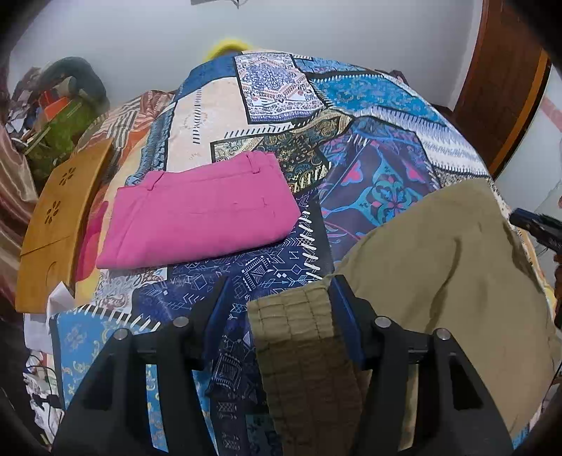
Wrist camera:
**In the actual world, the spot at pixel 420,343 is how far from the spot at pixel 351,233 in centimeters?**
14.5 centimetres.

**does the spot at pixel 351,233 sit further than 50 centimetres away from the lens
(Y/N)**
N.

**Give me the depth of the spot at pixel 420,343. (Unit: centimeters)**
6.2 centimetres.

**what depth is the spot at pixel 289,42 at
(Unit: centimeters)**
99.5 centimetres.

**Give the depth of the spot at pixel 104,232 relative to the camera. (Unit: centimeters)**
24.5 centimetres.

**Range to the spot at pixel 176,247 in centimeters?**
20.8 centimetres.

